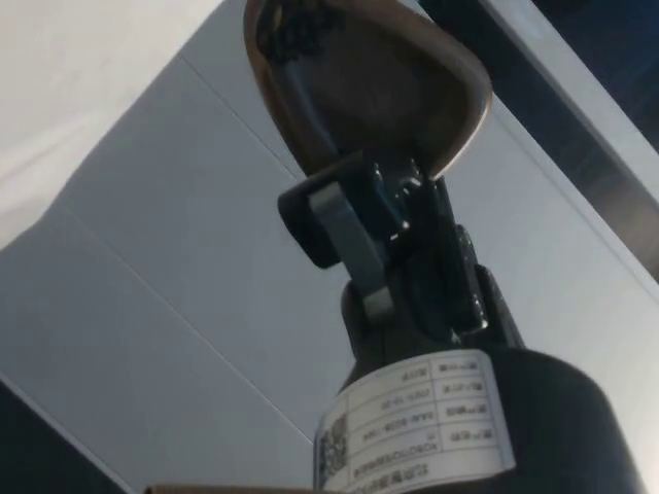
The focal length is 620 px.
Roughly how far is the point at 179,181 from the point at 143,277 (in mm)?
239

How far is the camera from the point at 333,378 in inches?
59.66

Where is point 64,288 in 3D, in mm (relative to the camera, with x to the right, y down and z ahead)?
(-606, 69, 1430)

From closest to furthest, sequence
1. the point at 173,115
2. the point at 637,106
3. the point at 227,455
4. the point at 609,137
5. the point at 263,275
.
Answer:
the point at 173,115
the point at 263,275
the point at 227,455
the point at 609,137
the point at 637,106

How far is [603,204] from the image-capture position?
1832 millimetres

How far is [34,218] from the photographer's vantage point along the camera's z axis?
71.6cm

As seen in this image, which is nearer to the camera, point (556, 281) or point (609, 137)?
point (556, 281)

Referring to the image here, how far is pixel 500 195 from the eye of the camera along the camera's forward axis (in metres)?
1.456

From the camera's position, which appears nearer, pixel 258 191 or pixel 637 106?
pixel 258 191

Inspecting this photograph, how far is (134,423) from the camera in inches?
60.27

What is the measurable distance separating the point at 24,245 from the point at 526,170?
1.146m

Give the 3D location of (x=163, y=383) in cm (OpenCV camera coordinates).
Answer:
(-40.3, 30.0, 150.7)

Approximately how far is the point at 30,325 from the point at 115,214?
0.334m

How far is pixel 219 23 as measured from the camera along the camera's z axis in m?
1.286

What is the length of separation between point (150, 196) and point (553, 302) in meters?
0.966

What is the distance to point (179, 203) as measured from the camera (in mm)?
1394

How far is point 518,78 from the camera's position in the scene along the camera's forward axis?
171.6cm

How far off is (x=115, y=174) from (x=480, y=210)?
0.822 meters

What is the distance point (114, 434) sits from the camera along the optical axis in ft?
5.037

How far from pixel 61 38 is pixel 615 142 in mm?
1587

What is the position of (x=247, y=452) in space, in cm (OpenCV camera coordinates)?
(-20.9, 48.3, 156.5)

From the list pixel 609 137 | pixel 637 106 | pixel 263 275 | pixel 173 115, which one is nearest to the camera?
pixel 173 115
